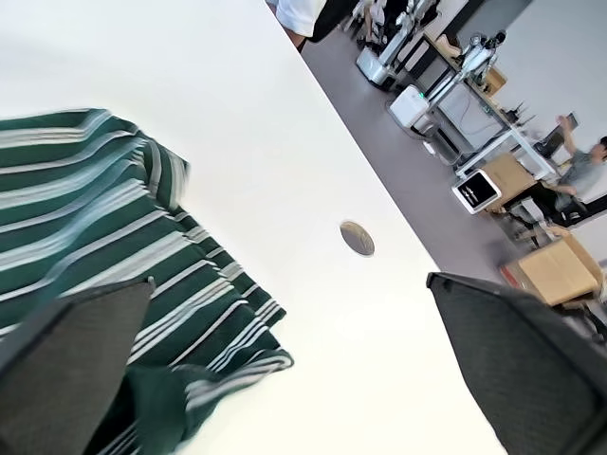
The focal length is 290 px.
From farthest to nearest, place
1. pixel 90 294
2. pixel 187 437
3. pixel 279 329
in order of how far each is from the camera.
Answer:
pixel 279 329
pixel 187 437
pixel 90 294

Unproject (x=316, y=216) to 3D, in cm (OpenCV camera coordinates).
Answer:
(1.7, -3.5, 31.3)

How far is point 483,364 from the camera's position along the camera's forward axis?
0.230 feet

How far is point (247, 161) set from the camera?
0.991 ft

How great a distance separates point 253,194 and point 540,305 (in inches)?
9.67

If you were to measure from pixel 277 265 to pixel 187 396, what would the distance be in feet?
0.400

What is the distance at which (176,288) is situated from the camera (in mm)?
178

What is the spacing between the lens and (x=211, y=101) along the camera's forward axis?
12.76 inches

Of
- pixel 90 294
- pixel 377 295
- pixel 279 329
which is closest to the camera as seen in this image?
pixel 90 294

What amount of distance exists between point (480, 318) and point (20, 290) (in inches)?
7.84

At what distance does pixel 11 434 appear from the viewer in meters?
0.046

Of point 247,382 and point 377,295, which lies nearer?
point 247,382

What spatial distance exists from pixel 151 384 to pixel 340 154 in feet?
1.195

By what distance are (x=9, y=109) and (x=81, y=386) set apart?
0.238m

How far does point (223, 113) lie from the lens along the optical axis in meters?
0.325

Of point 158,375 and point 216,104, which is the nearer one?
point 158,375

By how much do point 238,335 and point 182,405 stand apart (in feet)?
0.162

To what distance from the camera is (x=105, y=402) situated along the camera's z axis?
72mm

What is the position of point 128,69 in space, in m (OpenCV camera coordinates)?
(-0.169, -0.176, 0.282)

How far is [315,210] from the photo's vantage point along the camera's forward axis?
318 millimetres

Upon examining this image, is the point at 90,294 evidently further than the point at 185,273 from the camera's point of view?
No

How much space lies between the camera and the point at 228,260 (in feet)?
0.715

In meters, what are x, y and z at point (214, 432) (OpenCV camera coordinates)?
(-0.045, 0.098, 0.153)
